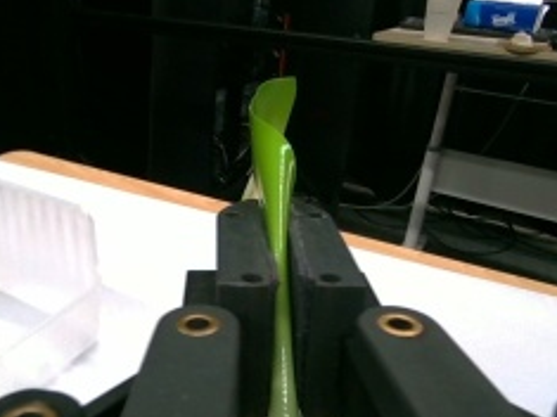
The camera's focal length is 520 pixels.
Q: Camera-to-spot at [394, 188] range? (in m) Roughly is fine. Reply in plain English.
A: It's 2.1m away.
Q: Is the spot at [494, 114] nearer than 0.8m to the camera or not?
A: Nope.
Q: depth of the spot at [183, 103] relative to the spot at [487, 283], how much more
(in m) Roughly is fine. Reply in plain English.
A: 1.1m behind.
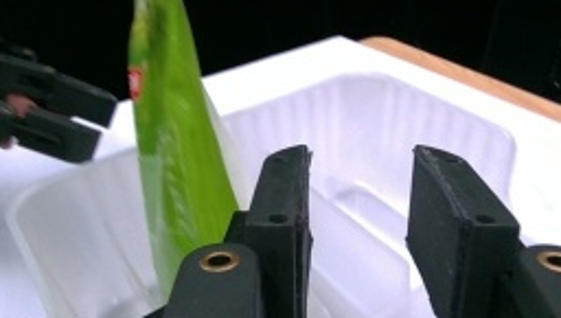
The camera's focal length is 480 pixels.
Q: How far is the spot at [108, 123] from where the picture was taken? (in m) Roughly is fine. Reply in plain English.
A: Approximately 0.3m.
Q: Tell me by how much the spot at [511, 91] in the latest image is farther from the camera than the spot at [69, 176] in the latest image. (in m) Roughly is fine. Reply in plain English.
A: Depth difference is 0.3m.
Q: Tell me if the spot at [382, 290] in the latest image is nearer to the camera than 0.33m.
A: Yep.
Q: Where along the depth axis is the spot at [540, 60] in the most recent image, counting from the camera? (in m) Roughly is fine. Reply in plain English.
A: Its depth is about 1.4m.
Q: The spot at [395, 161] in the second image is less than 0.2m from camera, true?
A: Nope.
